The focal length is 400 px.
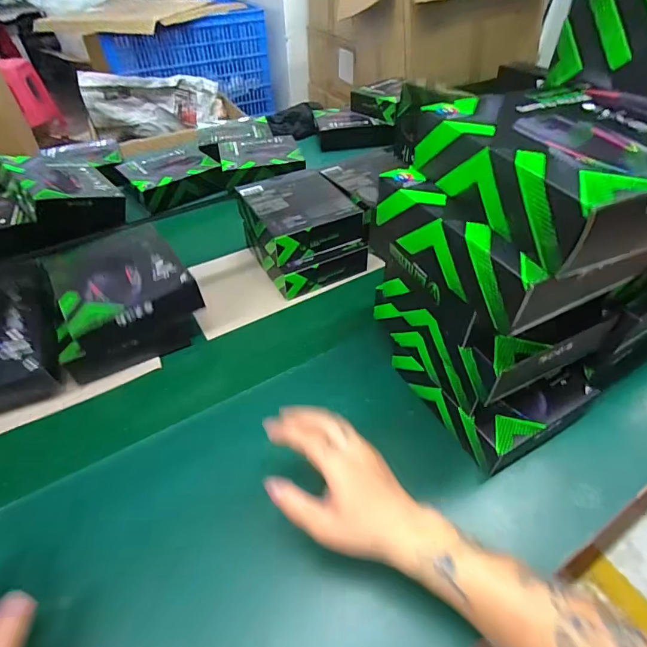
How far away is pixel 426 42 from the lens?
3.773 ft

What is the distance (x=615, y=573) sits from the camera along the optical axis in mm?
1006

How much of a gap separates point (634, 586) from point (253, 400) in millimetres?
1139

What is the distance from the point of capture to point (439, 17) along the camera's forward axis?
110.1cm

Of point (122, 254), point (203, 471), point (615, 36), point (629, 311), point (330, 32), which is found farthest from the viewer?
point (330, 32)

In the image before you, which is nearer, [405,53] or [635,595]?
[635,595]

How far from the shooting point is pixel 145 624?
1.318ft

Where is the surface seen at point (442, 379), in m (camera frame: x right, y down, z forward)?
(0.134, 0.063, 0.451)

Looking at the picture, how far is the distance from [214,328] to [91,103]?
1.279 meters

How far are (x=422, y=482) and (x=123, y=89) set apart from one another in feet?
5.336

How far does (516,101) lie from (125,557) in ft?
1.875

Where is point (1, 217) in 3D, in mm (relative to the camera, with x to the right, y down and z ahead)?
(-584, -191, 723)

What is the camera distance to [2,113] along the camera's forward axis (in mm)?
1410

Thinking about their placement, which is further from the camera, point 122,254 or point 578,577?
point 578,577

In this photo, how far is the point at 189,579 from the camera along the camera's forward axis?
44.2cm

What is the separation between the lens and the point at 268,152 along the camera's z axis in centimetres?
91.1

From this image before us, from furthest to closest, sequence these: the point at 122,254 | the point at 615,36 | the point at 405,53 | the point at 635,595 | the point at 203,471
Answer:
the point at 405,53 > the point at 635,595 > the point at 122,254 > the point at 203,471 > the point at 615,36

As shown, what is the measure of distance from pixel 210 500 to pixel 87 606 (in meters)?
0.145

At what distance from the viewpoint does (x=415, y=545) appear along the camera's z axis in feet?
1.051

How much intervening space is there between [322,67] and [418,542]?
182.1 cm

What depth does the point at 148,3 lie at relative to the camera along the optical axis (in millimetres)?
1787

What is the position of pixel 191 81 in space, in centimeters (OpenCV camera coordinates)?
(-49.4, -90.6, 149.6)

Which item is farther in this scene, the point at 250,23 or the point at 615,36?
the point at 250,23
